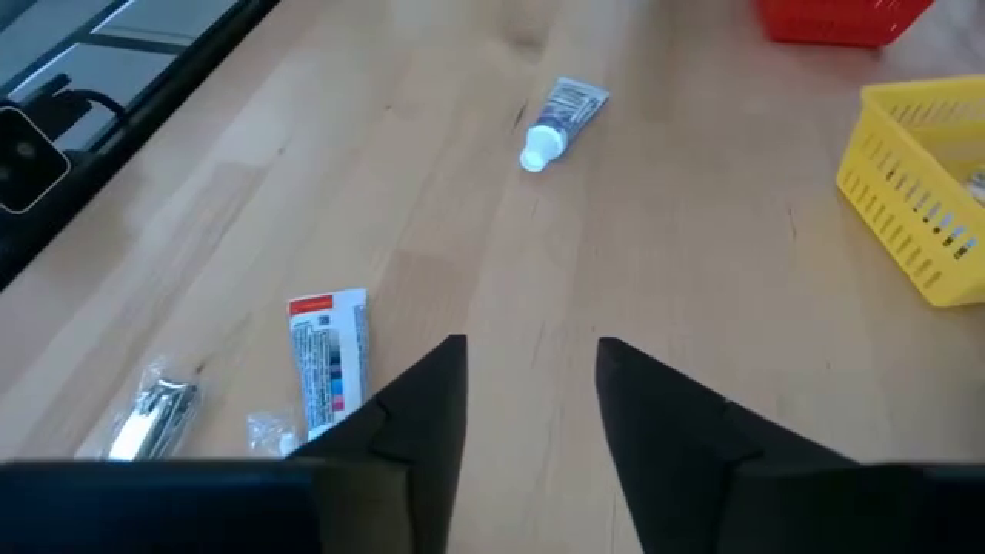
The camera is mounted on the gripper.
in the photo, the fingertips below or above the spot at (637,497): above
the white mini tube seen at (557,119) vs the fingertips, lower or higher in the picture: higher
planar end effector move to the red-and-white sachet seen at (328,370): 7.9 centimeters to the left and 5.6 centimeters down
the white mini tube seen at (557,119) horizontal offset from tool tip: 2.9 centimeters to the right
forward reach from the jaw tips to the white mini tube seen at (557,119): 21.6 centimeters
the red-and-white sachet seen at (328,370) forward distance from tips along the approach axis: 8.8 centimeters
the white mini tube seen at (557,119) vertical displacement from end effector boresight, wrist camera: 3.9 centimeters up
